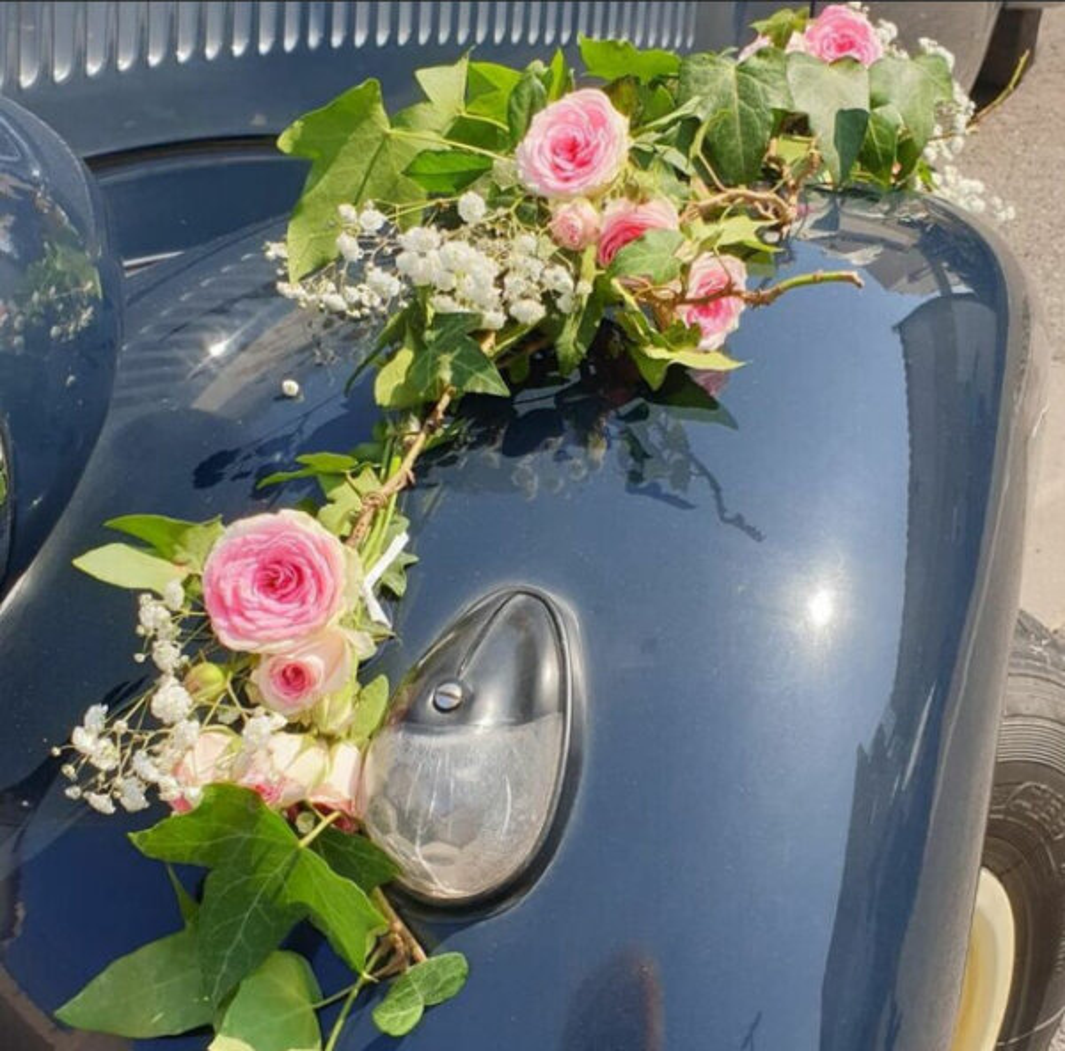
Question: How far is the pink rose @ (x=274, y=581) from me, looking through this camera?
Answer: ~99.4 centimeters

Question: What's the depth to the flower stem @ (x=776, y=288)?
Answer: ~112.6 centimeters

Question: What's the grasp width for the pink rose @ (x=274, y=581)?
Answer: ~6.1 centimeters

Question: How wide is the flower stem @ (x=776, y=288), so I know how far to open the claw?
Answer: ~0.7 centimeters

